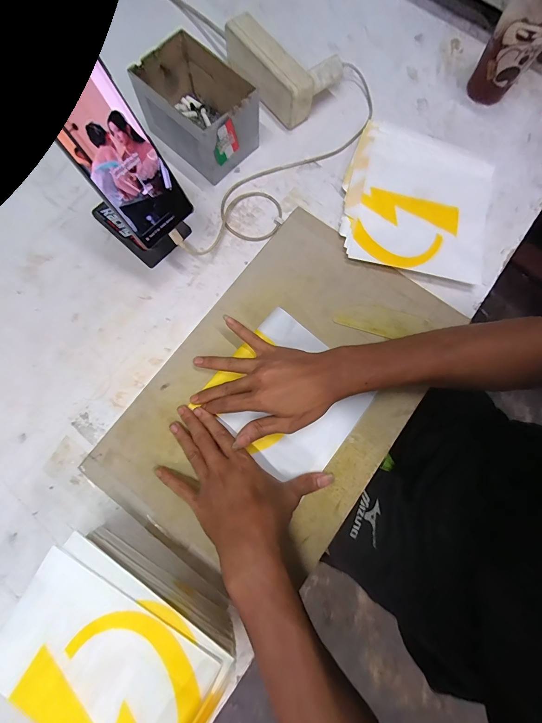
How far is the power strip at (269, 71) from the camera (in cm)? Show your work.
Opposite edges: (225, 25), (309, 113)
Real size ≈ 17.9 cm
Size in the image = sqrt((309 - 225)^2 + (113 - 25)^2) = 122 px
Focal length ≈ 310 px
Depth = focal length * real size / size in the image = 310 * 17.9 / 122 = 45.5 cm
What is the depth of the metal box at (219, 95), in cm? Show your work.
Opposite edges: (141, 57), (252, 152)
Real size ≈ 19.8 cm
Size in the image = sqrt((252 - 141)^2 + (152 - 57)^2) = 146 px
Depth = focal length * real size / size in the image = 310 * 19.8 / 146 = 42.0 cm
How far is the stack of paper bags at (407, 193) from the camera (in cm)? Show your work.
Opposite edges: (342, 184), (487, 216)
Real size ≈ 20.6 cm
Size in the image = sqrt((487 - 342)^2 + (216 - 184)^2) = 148 px
Depth = focal length * real size / size in the image = 310 * 20.6 / 148 = 43.1 cm
